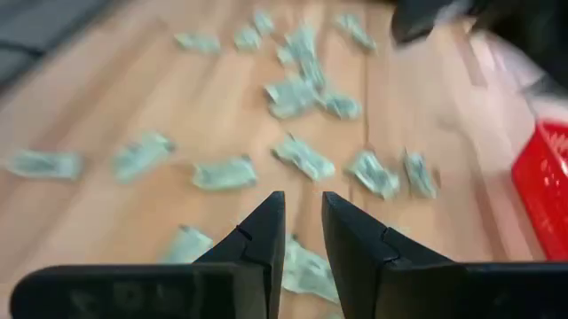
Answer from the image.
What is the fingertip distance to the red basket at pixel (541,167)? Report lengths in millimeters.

256 mm.

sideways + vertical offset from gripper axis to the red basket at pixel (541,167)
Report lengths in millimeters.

Right: 215 mm and down: 38 mm.

